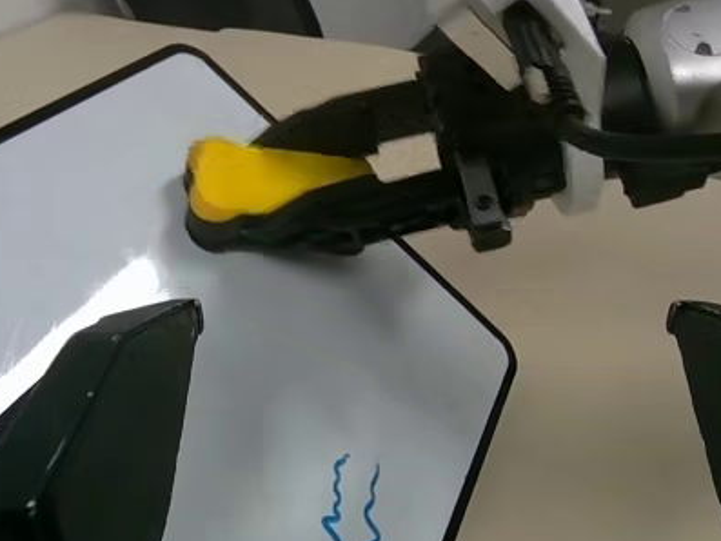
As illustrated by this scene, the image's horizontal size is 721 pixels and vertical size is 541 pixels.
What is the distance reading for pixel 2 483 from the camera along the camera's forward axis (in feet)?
0.201

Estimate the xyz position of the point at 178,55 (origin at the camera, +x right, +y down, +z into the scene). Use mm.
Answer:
(-78, -93, 307)

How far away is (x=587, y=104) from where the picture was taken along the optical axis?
0.194 m

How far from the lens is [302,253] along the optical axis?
0.939ft

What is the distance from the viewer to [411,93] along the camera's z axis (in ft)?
0.810

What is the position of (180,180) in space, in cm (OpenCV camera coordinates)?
(-6.8, -3.4, 27.1)

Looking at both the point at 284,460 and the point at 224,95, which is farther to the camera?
the point at 224,95

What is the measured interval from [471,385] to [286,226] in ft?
0.386

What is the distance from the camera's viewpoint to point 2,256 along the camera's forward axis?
0.218 metres

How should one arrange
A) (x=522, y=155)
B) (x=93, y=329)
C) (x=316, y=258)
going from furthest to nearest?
(x=316, y=258)
(x=522, y=155)
(x=93, y=329)

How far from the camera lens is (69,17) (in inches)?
32.86

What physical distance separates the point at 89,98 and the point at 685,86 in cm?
20.7

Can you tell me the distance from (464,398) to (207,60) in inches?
7.27

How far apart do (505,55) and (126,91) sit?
165mm

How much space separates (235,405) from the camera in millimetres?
236

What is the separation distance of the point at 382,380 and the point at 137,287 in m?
0.098

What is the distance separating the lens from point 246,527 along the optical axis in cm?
21.8

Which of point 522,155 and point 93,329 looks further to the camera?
point 522,155

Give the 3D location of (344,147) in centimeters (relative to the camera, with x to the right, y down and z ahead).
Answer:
(-0.6, -4.4, 25.6)

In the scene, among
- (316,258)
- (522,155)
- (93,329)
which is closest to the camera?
(93,329)

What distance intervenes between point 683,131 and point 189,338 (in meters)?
0.176

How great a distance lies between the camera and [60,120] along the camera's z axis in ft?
0.838

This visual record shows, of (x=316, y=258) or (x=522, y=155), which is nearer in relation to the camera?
(x=522, y=155)
